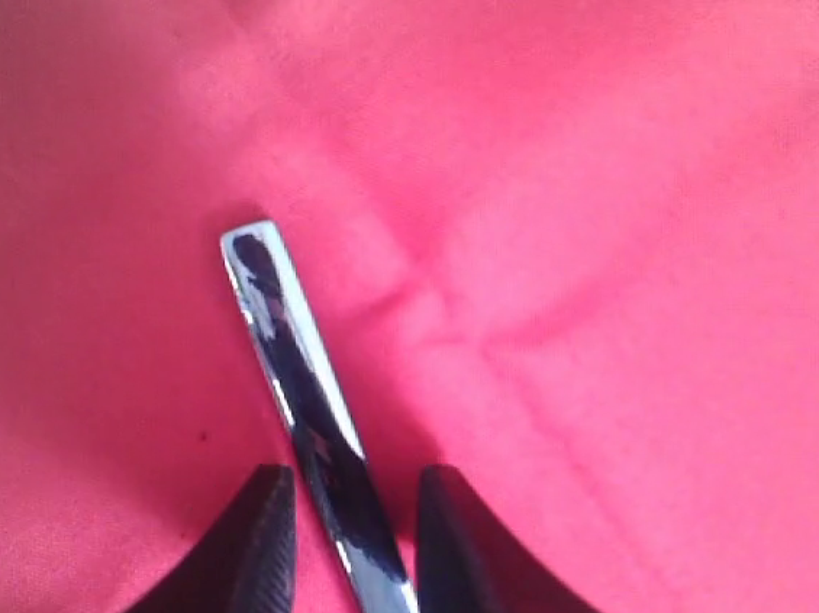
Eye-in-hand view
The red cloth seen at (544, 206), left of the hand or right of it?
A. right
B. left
A.
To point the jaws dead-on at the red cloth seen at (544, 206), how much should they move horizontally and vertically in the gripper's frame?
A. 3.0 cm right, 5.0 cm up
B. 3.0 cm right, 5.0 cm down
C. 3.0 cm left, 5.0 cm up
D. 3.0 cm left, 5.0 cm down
A.
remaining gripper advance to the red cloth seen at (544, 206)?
1.4 cm
